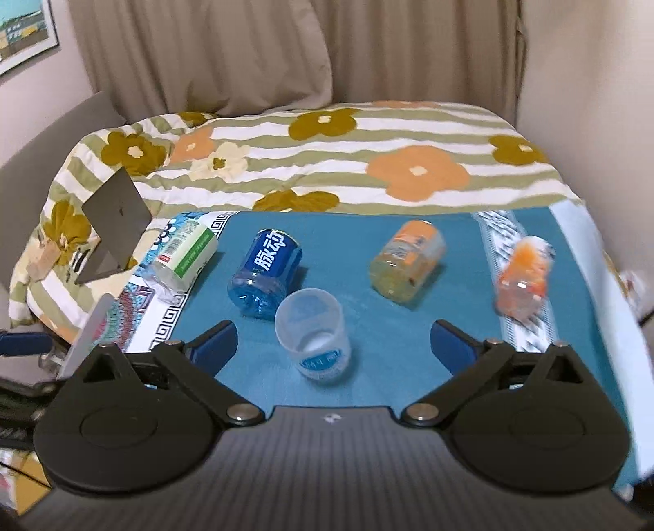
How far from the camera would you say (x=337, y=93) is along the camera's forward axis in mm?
1303

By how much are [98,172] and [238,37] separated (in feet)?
2.77

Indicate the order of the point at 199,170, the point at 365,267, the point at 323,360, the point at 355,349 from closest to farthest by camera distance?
1. the point at 323,360
2. the point at 355,349
3. the point at 365,267
4. the point at 199,170

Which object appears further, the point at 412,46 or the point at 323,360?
the point at 412,46

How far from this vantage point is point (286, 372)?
0.960ft

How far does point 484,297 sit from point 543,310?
0.263 ft

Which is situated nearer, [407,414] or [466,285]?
[407,414]

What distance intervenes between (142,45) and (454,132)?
155.3 cm

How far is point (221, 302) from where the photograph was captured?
1.192ft

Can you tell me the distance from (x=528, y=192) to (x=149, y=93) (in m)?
1.74

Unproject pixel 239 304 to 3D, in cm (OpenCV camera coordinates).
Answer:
(-10.4, 5.7, 32.8)

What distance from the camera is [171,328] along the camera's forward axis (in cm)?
34.2

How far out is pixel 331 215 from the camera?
17.88 inches

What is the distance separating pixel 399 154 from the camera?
88.3 centimetres

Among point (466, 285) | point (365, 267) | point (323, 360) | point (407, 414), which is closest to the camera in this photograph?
point (407, 414)

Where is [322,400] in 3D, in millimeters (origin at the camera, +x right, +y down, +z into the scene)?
(-9, 140, 268)

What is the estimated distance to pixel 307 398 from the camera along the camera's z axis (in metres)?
0.27

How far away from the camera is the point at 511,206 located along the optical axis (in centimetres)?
65.3

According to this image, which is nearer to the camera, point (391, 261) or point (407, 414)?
point (407, 414)

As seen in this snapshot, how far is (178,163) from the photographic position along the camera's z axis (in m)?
1.10

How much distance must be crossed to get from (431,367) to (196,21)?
1.60 metres

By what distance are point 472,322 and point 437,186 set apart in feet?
1.78

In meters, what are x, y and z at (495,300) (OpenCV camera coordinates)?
(0.190, 0.054, 0.316)
